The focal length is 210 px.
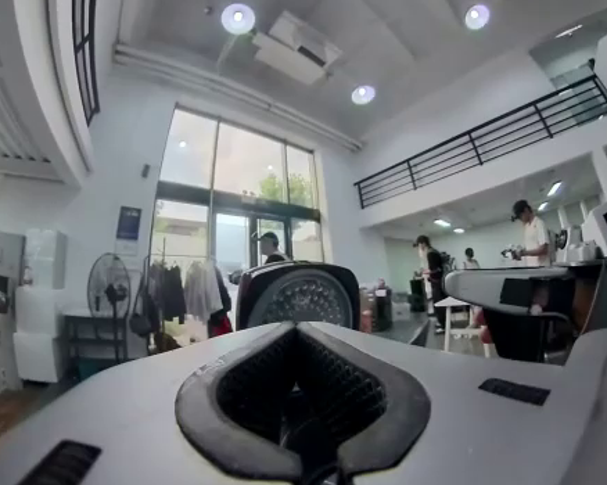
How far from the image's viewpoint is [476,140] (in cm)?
332.6

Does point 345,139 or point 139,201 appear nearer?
point 139,201

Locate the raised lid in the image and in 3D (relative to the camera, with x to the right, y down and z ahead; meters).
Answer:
(298, 298), at (-0.008, 0.102, 0.379)

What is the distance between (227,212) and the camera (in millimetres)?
3587

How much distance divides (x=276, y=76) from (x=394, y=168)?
361.7 centimetres

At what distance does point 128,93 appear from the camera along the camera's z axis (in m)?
2.31

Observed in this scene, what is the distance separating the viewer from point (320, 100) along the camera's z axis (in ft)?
16.11

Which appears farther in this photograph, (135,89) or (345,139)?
(345,139)

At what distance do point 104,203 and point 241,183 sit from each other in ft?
7.78

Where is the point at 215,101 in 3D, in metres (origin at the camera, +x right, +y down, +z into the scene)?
(-1.732, -2.761, 3.392)

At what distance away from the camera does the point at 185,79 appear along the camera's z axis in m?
2.71

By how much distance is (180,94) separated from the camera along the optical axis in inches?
117.43

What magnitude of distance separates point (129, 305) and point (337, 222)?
4.33 metres

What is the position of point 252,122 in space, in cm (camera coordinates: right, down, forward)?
(-109.4, -261.0, 405.1)

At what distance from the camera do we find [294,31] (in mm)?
2589

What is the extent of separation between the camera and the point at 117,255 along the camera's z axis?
7.053 ft

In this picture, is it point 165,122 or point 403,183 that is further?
point 403,183

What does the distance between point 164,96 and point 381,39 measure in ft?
15.38
